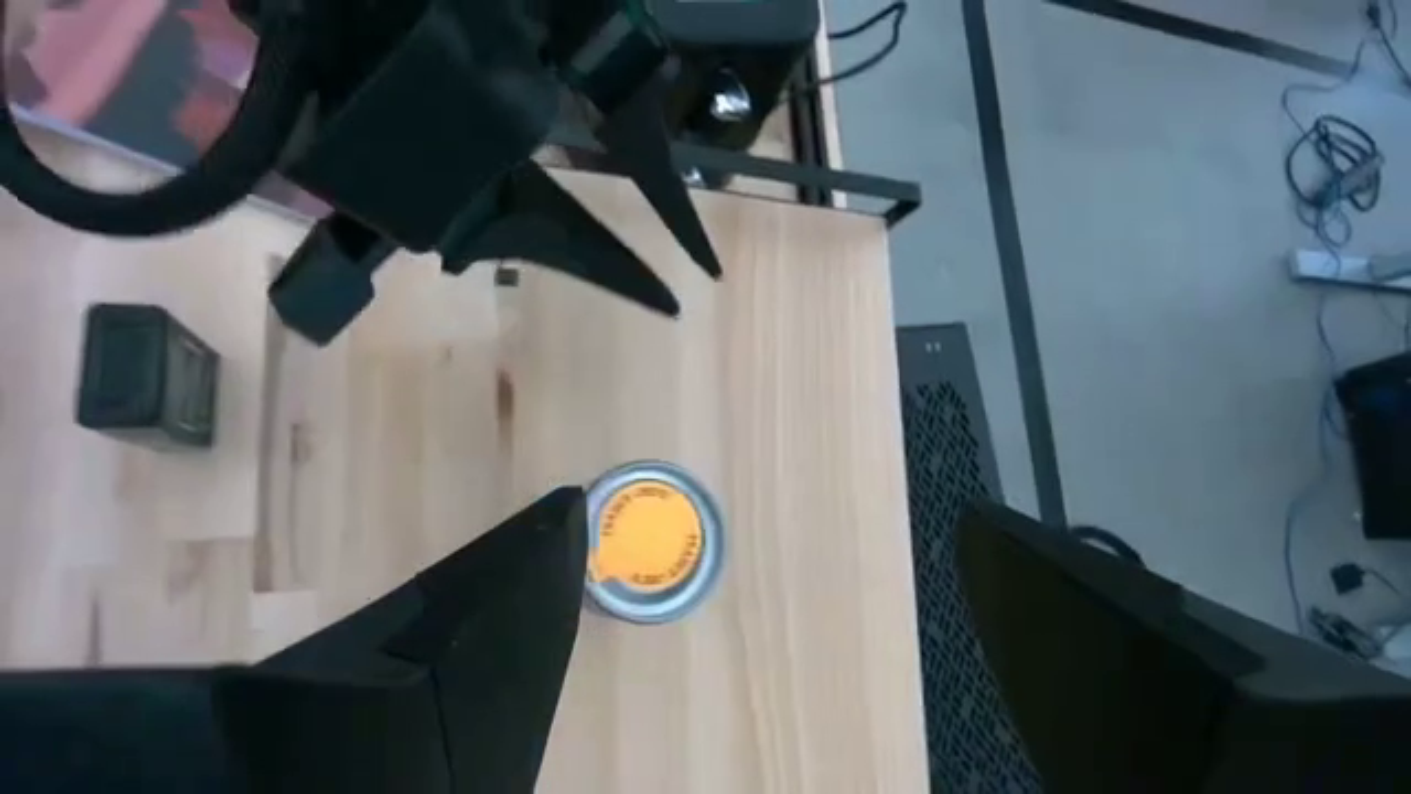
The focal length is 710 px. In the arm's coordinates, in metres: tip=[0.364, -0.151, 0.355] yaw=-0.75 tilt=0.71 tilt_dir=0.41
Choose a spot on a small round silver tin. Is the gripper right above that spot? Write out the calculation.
Small round silver tin: pixel (640, 605)
Where the gripper would land: (622, 564)
Offset right in the picture ≈ 0.007 m
Offset up in the picture ≈ -0.012 m
Picture right, in the arm's axes = (cos(yaw), sin(yaw)) = (cos(-0.75), sin(-0.75)) = (0.732, -0.682)
Picture up, in the arm's axes = (-sin(yaw), cos(yaw)) = (0.682, 0.732)
Move = offset right × picture right + offset up × picture up = 0.007 × (0.732, -0.682) + (-0.012) × (0.682, 0.732) = (-0.003, -0.014) m
Target = tip + move = (0.364, -0.151) + (-0.003, -0.014) = (0.361, -0.165) m
Length of the move = √((-0.003)² + (-0.014)²) = 0.014 m
Lined up (within 0.02 m)? 0.014 < 0.02, so yes
